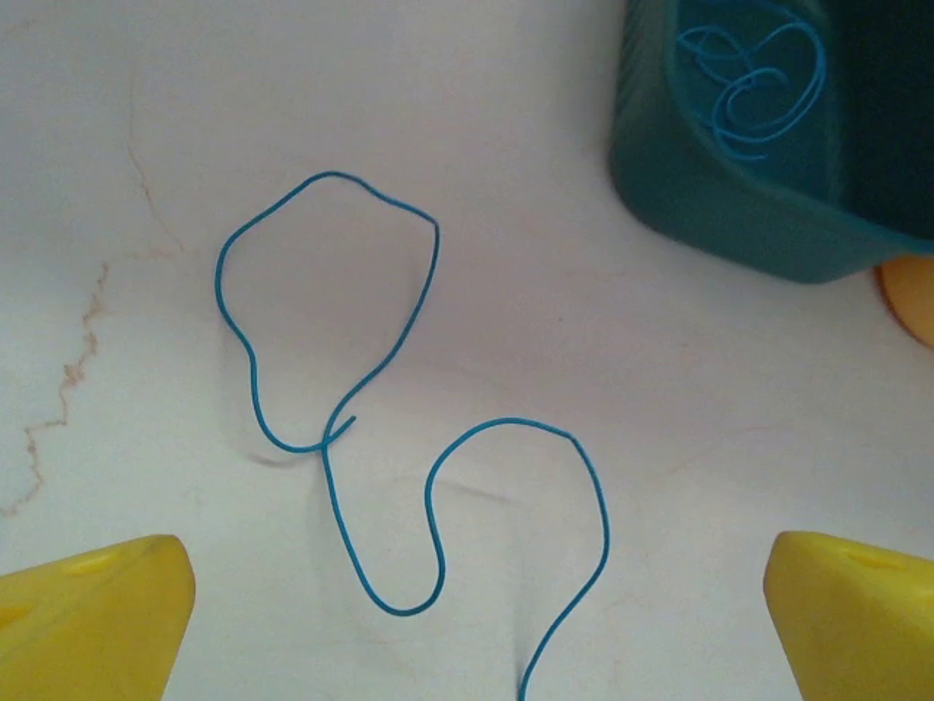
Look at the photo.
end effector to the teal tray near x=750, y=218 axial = 16.5 cm
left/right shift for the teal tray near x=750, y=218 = right: 11.3 cm
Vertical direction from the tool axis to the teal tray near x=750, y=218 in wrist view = up
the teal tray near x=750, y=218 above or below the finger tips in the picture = above
